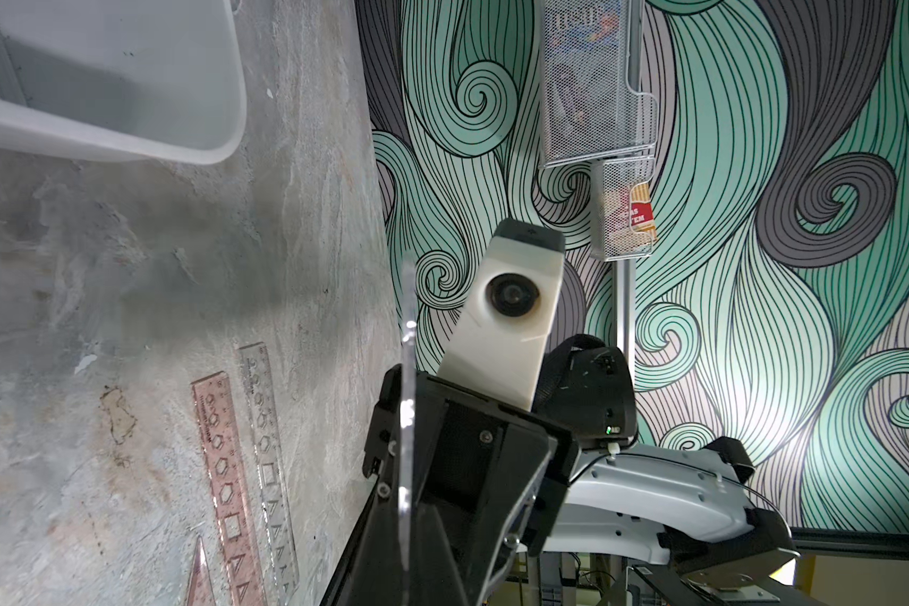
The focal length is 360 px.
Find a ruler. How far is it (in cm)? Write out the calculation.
Pixel: (255, 367)
Edge pixels: (252, 345), (289, 601)
Size in pixels = sqrt((289 - 252)^2 + (601 - 345)^2) = 259 px
Actual size: about 21.1 cm
Distance = focal length * actual size / size in pixels = 360 * 21.1 / 259 = 29.3 cm
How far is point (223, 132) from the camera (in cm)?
18.5
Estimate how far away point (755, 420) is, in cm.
65.5
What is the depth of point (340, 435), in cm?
42.7
